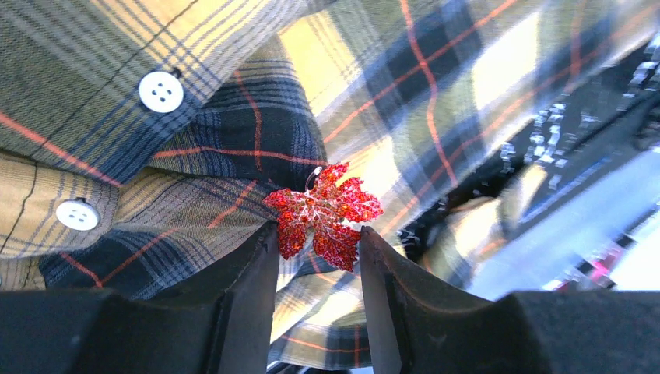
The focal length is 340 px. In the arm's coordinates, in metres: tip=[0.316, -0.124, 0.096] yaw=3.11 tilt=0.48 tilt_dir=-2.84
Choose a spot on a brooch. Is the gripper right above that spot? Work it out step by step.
Brooch: pixel (323, 214)
Where the gripper would land: (318, 230)
Gap right in the image: about 0.001 m
Gap up in the image: about 0.013 m
Image right, in the arm's axes = (cos(yaw), sin(yaw)) = (cos(3.11), sin(3.11)) = (-1.000, 0.032)
Image up, in the arm's axes = (-sin(yaw), cos(yaw)) = (-0.032, -1.000)
Move = gap right * image right + gap up * image up = 0.001 * (-1.000, 0.032) + 0.013 * (-0.032, -1.000) = (-0.001, -0.013) m
New position = tip + move = (0.316, -0.124) + (-0.001, -0.013) = (0.315, -0.137) m
Distance to move = sqrt((-0.001)^2 + (-0.013)^2) = 0.013 m
Lined up (within 0.02 m)? 0.013 < 0.02, so yes
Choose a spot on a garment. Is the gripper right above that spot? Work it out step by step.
Garment: pixel (194, 101)
Where the gripper would land: (318, 230)
Gap right in the image: about -0.035 m
Gap up in the image: about 0.054 m
Image right, in the arm's axes = (cos(yaw), sin(yaw)) = (cos(3.11), sin(3.11)) = (-1.000, 0.032)
Image up, in the arm's axes = (-sin(yaw), cos(yaw)) = (-0.032, -1.000)
Move = gap right * image right + gap up * image up = -0.035 * (-1.000, 0.032) + 0.054 * (-0.032, -1.000) = (0.033, -0.055) m
New position = tip + move = (0.316, -0.124) + (0.033, -0.055) = (0.349, -0.179) m
Distance to move = sqrt(0.033^2 + (-0.055)^2) = 0.064 m
Lined up (within 0.02 m)? 0.064 >= 0.02, so no
